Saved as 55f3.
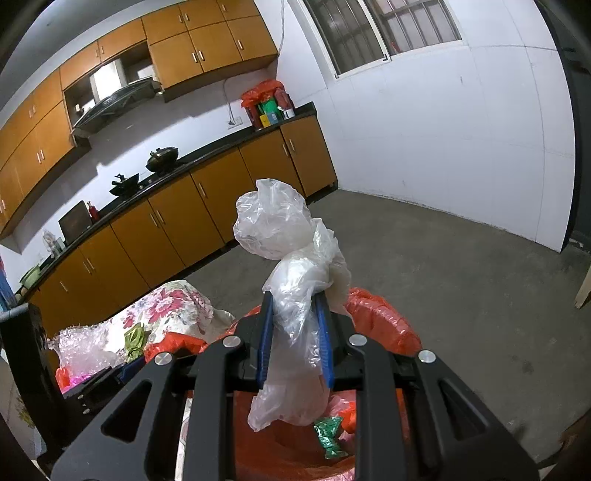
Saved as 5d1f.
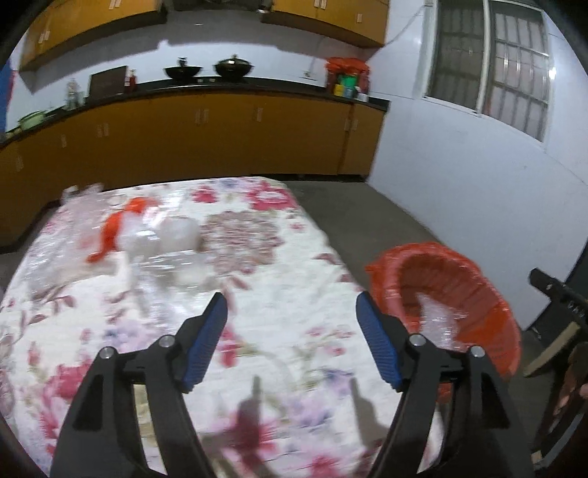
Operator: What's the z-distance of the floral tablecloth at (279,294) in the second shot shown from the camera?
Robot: Approx. 0.24 m.
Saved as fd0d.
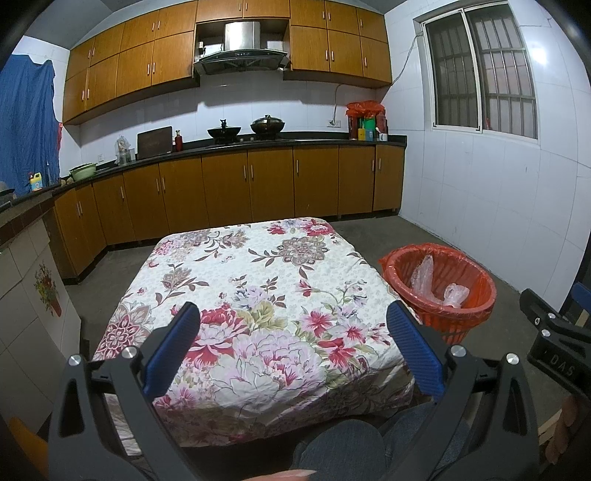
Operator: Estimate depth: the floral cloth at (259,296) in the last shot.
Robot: Approx. 0.41 m.
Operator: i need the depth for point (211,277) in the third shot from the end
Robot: Approx. 1.55 m.
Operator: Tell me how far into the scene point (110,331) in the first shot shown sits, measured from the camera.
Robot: Approx. 0.42 m.
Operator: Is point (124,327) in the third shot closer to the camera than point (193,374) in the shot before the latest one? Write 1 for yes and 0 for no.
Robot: 0
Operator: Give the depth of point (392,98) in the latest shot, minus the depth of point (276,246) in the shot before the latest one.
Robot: 1.64 m.
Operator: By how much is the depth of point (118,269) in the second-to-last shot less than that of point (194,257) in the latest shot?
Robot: 0.33 m.
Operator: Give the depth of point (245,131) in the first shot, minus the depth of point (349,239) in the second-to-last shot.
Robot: 0.77 m.
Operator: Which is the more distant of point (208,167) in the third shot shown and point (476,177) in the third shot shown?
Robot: Point (208,167) in the third shot shown.
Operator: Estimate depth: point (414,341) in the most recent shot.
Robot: Approx. 0.08 m.
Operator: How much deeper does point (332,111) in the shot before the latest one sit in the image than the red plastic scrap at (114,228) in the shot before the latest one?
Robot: Approx. 1.34 m.
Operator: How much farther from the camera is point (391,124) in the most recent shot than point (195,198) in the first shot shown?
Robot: 0.53 m.
